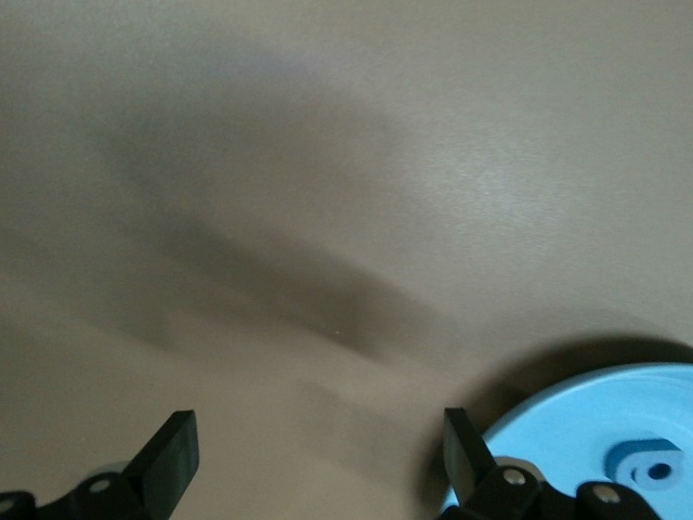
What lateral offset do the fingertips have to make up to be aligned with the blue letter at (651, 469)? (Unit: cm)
16.7 centimetres right
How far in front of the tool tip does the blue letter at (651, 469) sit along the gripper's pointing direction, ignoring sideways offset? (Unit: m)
around 0.042 metres
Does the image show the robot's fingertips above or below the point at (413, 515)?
above
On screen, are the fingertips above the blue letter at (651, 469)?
yes
